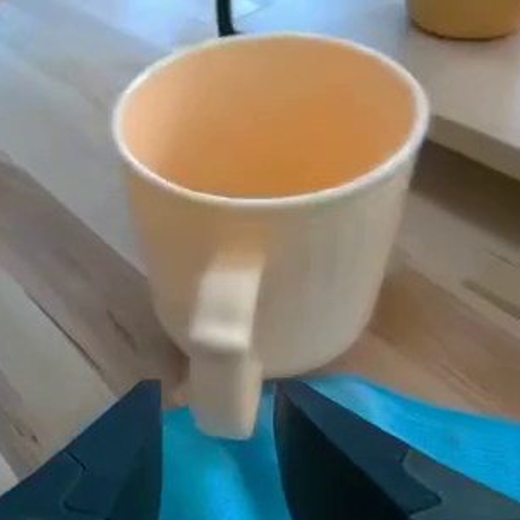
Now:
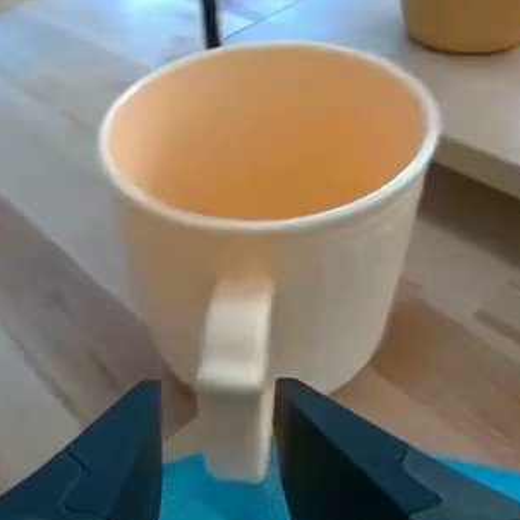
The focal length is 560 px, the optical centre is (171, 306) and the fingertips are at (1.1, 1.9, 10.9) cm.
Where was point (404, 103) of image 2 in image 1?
[396, 94]
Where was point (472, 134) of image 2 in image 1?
[467, 114]
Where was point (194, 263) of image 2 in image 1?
[198, 236]
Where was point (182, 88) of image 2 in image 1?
[191, 76]
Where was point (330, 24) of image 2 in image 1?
[337, 9]
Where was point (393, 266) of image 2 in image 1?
[382, 243]
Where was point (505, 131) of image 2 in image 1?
[498, 111]
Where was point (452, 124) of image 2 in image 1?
[446, 107]
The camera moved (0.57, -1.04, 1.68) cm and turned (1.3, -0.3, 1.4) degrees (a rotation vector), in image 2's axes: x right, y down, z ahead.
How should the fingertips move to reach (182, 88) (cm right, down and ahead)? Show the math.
In image 1: (191, 76)
Lens distortion: small
Without the rotation = (191, 76) rotated by (-1.3, 0.3, -1.4) degrees = (188, 90)
Shift in x = 188 - 182 = 6 px, too small to triangulate
Estimated depth ~ 17.4 cm
Right of the camera = (x - centre x) * depth / focal length = (182 - 171) * 17.4 / 560 = 0.3 cm
Down from the camera = (y - centre y) * depth / focal length = (88 - 306) * 17.4 / 560 = -6.8 cm
Offset = (right, down, depth) - fingertips = (0.3, -6.8, 17.4) - (1.1, 1.9, 10.9) = (-0.8, -8.7, 6.5) cm
Would closing now pinch that exact spot? no
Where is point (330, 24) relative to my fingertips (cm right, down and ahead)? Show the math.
In image 1: (337, 9)
Lens distortion: small
Without the rotation = (337, 9) rotated by (-1.3, 0.3, -1.4) degrees = (331, 21)
Shift in y = 21 - 24 = -3 px, too small to triangulate
Estimated depth ~ 27.7 cm
Right of the camera ~ 7.9 cm
Down from the camera ~ -14.1 cm
Offset = (right, down, depth) - fingertips = (7.9, -14.1, 27.7) - (1.1, 1.9, 10.9) = (6.8, -16.0, 16.8) cm
Would closing now pinch that exact spot? no
